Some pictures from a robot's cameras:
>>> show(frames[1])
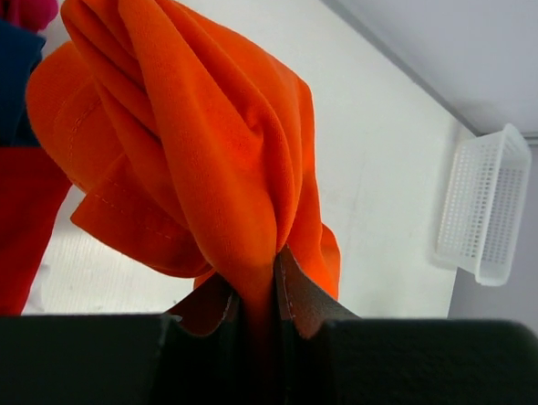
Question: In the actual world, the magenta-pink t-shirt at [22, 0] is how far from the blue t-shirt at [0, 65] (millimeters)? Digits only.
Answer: 53

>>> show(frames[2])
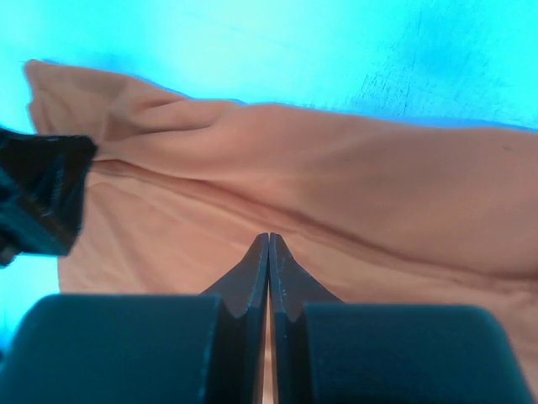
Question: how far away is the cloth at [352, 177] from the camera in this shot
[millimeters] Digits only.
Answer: 183

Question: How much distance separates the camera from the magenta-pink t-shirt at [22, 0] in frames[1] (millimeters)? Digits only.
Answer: 242

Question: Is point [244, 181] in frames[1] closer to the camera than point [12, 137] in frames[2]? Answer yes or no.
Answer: Yes

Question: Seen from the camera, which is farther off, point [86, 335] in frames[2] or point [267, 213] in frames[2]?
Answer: point [267, 213] in frames[2]

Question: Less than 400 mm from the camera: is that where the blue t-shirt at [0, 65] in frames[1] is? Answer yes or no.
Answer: Yes

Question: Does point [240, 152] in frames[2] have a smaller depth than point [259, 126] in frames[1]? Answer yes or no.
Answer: No

